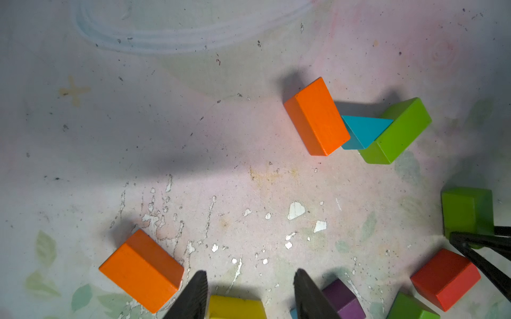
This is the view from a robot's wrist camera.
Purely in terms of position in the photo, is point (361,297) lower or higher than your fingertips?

Lower.

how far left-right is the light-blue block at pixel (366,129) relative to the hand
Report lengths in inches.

Right by 4.3 inches.

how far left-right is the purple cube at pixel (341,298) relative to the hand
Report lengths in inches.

Right by 3.8 inches.

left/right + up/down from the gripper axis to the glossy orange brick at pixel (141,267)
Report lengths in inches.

Left by 3.6 inches, down by 1.9 inches.

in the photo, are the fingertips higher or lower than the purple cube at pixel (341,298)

Higher.

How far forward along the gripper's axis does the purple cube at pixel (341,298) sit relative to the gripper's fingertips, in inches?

Around 1.9 inches.

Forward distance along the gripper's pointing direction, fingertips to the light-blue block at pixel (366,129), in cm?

Around 10.3 centimeters.

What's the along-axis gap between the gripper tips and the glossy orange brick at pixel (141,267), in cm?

Around 3.6 centimeters.

